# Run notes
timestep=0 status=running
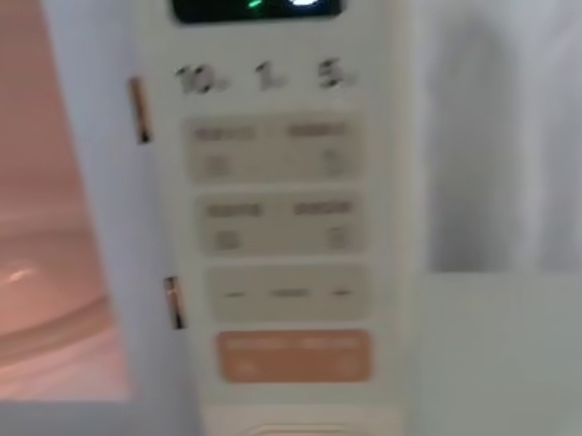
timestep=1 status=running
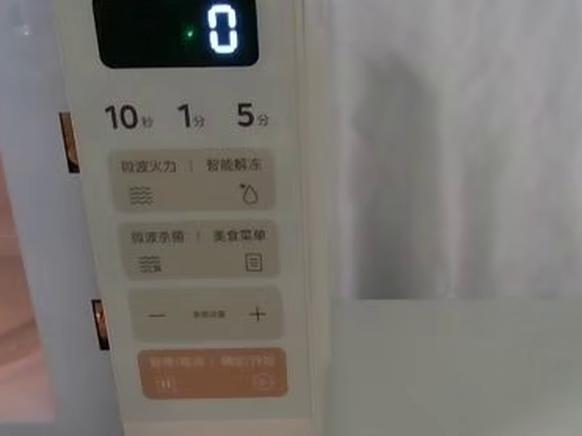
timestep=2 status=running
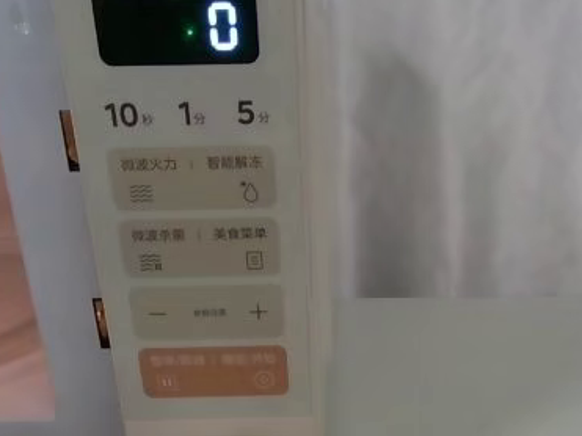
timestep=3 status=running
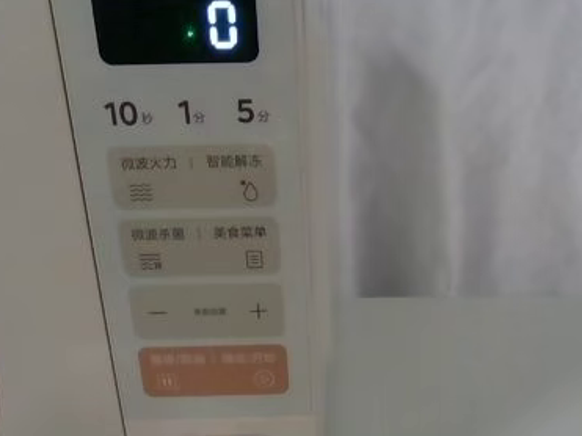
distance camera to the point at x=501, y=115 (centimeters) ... 54
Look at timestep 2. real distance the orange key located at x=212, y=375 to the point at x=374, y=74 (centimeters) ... 37
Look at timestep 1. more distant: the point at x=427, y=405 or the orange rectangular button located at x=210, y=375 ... point at x=427, y=405
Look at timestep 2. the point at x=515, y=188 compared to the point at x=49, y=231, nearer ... point at x=49, y=231
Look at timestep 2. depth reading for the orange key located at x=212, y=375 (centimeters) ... 25
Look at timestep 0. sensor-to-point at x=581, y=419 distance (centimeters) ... 30
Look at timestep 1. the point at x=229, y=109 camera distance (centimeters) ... 22
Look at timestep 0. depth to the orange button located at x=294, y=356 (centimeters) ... 23
